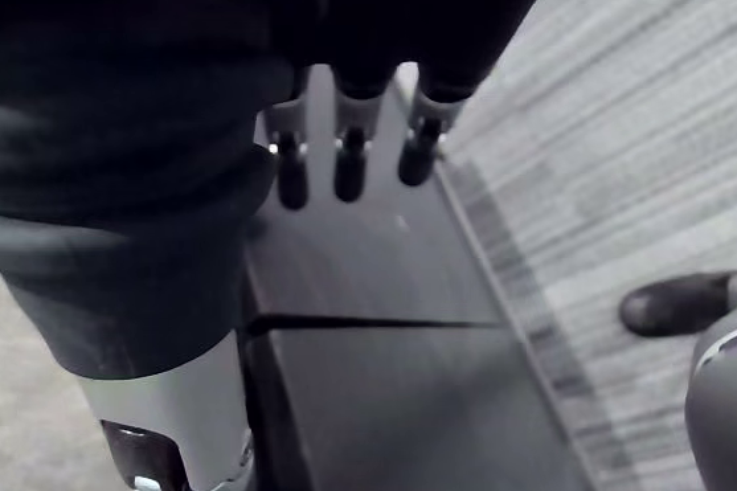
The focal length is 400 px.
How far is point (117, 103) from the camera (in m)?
0.042
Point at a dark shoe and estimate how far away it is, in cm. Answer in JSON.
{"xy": [679, 306], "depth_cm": 47.9}
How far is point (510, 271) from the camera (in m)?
0.611
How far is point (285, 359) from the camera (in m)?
0.169
